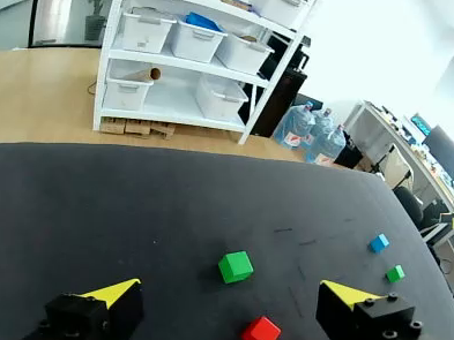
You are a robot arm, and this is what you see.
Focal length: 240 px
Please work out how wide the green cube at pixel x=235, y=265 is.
approx. 0.040 meters
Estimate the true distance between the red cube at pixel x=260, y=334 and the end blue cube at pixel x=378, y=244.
approx. 0.388 meters
